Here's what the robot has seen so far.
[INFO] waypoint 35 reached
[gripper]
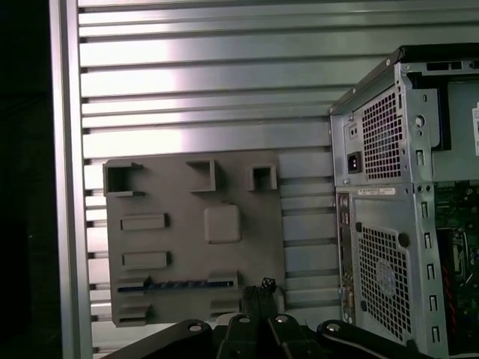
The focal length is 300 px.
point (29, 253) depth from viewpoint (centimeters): 115.3
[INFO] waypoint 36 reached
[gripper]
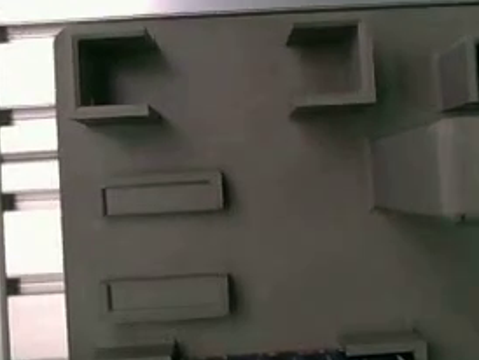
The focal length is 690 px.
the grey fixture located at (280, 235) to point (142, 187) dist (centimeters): 6.7
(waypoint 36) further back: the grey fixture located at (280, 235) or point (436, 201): grey fixture located at (280, 235)
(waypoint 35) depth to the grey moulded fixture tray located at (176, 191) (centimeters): 37.0
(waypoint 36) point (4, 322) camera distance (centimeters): 32.6
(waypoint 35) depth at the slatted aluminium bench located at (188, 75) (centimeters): 38.2
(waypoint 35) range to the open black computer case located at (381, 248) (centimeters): 26.0
